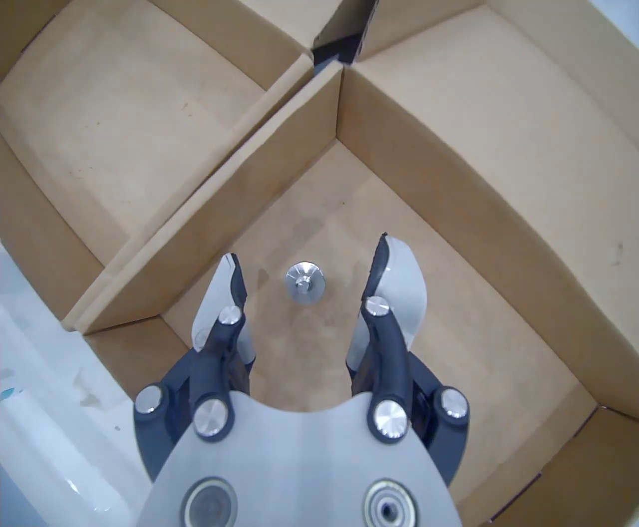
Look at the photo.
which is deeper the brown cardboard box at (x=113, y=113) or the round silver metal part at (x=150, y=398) the brown cardboard box
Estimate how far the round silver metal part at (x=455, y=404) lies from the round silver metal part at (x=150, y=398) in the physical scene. 3.5 inches
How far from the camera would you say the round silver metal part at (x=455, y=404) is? 2.6 inches
